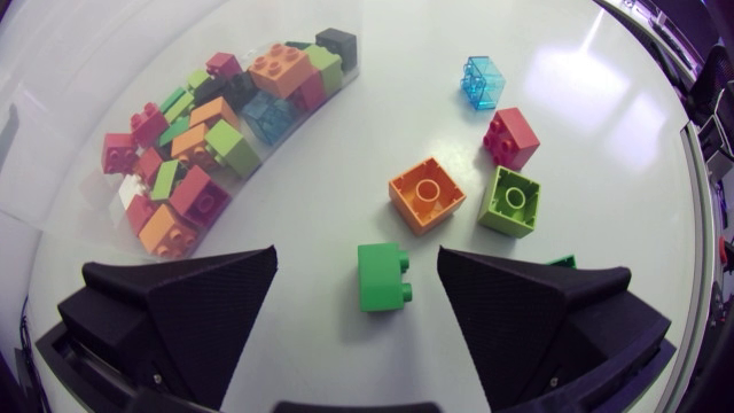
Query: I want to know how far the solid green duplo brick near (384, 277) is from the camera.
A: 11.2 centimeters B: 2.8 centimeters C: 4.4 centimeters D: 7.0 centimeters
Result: A
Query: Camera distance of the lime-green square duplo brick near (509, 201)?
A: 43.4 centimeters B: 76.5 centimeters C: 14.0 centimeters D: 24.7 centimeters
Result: C
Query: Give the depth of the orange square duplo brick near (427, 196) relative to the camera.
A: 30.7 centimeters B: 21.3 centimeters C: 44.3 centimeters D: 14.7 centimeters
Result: D
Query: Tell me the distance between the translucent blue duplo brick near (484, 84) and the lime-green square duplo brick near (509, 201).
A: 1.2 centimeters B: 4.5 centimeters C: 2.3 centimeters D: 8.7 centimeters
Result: D
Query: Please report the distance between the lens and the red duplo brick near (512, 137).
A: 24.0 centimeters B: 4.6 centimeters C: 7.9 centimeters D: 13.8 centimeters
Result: D
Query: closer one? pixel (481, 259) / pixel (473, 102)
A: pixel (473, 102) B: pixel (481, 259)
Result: B
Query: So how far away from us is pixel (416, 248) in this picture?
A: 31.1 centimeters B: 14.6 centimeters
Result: B
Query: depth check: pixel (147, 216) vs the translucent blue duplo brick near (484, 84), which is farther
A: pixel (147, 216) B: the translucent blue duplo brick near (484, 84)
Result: B
